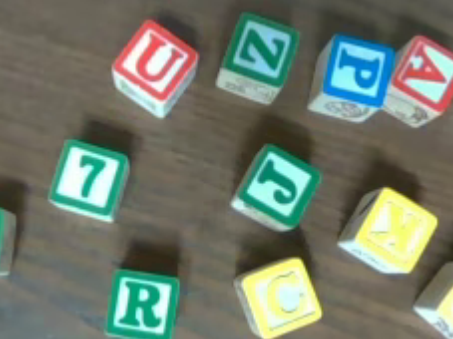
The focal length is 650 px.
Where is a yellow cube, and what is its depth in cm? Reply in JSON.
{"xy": [276, 290], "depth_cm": 29.3}
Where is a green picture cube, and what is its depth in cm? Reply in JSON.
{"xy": [262, 44], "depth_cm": 30.2}
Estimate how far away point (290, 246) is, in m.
0.325
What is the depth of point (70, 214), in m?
0.322
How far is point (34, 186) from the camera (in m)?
0.323
